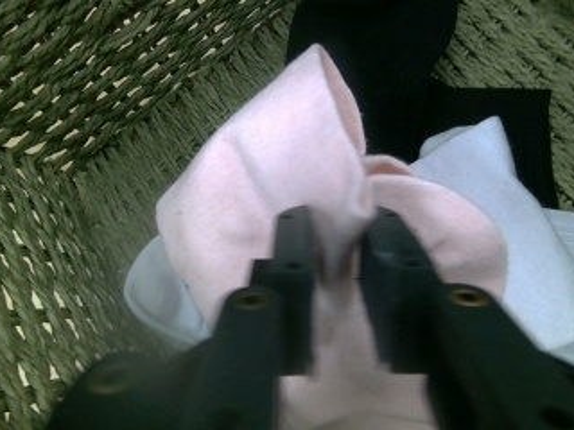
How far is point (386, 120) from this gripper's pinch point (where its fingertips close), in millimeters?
73

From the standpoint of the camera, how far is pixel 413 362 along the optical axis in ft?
0.250

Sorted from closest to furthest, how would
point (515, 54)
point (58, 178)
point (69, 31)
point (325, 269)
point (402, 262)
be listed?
point (402, 262) < point (325, 269) < point (69, 31) < point (515, 54) < point (58, 178)

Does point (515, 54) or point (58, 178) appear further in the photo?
point (58, 178)

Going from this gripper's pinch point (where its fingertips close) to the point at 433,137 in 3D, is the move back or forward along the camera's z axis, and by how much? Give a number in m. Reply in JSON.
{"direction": "forward", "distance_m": 0.050}

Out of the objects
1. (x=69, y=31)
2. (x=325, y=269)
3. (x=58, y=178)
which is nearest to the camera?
(x=325, y=269)

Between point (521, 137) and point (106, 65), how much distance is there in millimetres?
179

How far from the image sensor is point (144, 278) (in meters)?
0.159

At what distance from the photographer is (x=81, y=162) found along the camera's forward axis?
0.212 m

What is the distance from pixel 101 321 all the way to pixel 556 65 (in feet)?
0.744

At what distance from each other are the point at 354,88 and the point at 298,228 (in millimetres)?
104

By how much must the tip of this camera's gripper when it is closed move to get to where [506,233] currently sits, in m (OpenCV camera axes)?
(0.065, 0.000, 0.023)

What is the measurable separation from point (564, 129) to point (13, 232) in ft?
0.746

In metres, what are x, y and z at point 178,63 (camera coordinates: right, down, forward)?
(-0.053, -0.075, 0.194)

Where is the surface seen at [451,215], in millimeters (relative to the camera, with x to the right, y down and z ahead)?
(41, 0, 96)

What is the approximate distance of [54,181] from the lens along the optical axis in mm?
197

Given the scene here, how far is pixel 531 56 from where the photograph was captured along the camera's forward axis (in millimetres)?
172

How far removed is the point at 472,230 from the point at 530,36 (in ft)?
0.440

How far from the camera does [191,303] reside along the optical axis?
0.519ft

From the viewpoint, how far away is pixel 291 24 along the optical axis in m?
0.197

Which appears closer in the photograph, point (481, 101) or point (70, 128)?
point (481, 101)

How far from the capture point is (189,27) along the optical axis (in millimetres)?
180

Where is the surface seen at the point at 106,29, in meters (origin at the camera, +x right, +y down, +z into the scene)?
(-0.072, -0.074, 0.158)

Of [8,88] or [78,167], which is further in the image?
[78,167]

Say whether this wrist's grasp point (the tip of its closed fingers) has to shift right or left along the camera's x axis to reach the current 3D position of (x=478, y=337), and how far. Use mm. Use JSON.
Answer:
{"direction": "right", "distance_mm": 17}

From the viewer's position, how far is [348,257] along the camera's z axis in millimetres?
98

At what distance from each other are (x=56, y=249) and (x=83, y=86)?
7.2 cm
